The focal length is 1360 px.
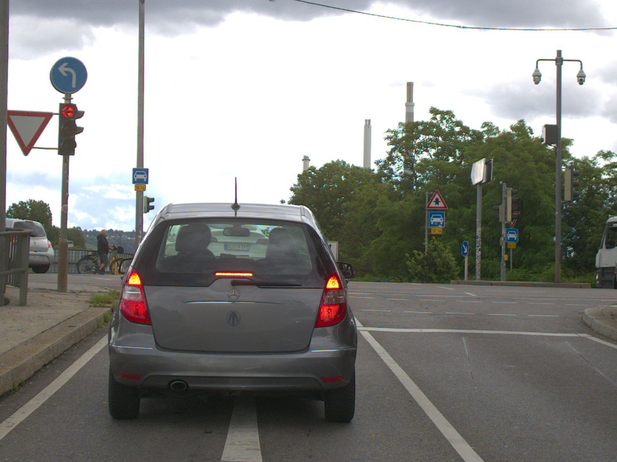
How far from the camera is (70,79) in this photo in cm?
2226

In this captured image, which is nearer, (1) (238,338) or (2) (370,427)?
(1) (238,338)

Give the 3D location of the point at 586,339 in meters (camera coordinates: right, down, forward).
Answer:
(3.67, 1.42, 17.95)

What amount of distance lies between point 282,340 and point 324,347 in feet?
0.96

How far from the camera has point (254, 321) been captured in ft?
29.9

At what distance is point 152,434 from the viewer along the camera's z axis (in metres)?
9.11

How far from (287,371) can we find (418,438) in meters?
1.05

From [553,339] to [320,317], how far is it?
9.51 meters

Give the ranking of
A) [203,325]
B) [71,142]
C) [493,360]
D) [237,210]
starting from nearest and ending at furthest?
[203,325]
[237,210]
[493,360]
[71,142]

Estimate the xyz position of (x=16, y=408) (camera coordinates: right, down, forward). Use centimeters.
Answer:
(-217, 131, 1003)

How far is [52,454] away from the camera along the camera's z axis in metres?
8.21

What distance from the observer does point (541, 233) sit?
65051 millimetres

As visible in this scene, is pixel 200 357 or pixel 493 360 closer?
pixel 200 357

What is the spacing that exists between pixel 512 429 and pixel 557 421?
719 mm

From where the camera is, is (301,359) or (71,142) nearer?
(301,359)

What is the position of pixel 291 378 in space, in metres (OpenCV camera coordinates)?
(-0.11, 0.97, 8.93)

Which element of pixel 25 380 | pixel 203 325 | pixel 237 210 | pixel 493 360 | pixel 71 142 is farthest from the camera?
pixel 71 142

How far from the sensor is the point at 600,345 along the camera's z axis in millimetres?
17049

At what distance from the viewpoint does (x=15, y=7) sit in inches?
732

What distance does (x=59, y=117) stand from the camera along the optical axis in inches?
873

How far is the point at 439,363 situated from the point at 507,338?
3822mm

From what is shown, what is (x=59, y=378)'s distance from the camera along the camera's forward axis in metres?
12.0

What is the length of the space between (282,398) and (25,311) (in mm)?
8821
